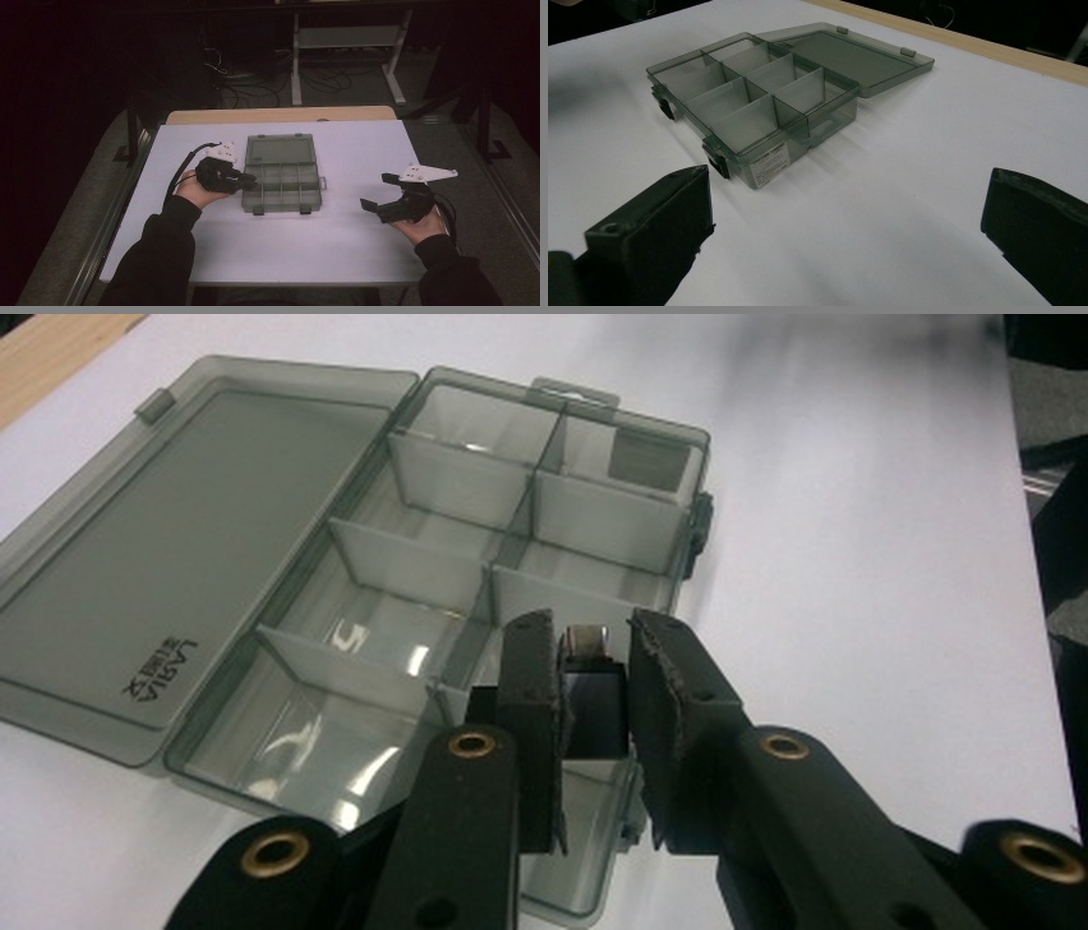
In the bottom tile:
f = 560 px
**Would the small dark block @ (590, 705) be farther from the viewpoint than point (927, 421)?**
no

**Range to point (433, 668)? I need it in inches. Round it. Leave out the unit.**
9

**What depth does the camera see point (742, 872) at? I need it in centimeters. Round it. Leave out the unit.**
6

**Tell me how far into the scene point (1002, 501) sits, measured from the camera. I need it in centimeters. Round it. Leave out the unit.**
29

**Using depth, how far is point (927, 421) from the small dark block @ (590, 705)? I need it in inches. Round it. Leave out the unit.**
13

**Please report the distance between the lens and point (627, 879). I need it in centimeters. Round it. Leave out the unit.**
19

